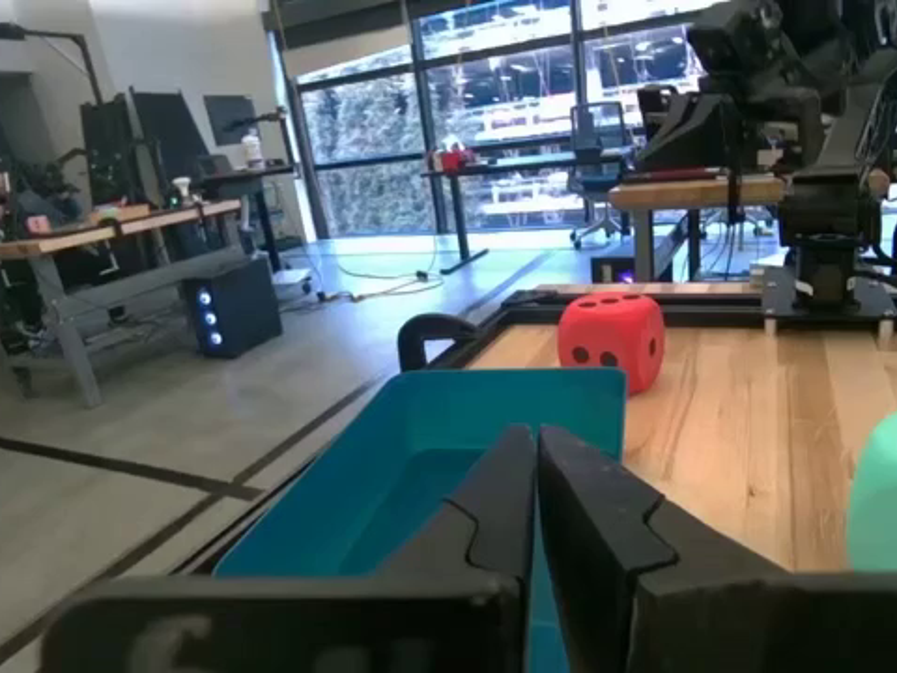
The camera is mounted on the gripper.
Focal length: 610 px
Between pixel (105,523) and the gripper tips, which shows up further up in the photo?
The gripper tips

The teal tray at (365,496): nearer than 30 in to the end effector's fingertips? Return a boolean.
True

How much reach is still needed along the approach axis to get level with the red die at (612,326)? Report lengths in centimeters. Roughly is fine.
41 cm

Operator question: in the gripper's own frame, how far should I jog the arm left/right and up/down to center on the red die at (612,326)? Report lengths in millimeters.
Right: 102 mm, down: 115 mm

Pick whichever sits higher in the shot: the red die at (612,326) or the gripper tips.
The red die at (612,326)

